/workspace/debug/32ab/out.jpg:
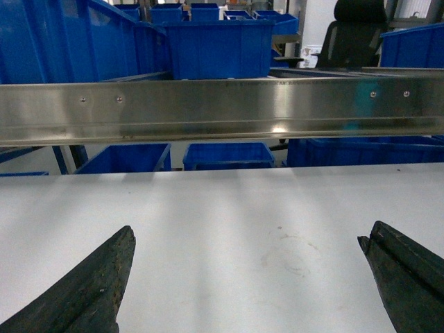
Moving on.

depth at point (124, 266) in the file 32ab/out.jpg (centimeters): 9.0
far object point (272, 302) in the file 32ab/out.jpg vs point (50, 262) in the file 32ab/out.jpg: point (50, 262) in the file 32ab/out.jpg
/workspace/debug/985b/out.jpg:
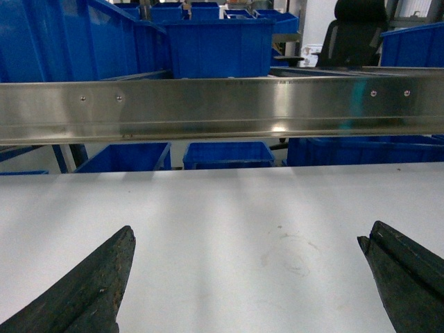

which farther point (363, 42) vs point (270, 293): point (363, 42)
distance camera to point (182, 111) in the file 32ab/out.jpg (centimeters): 45.5
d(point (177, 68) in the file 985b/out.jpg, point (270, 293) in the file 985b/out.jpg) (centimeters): 78.7
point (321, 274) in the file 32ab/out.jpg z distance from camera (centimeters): 33.7
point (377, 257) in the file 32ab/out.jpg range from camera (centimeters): 10.1
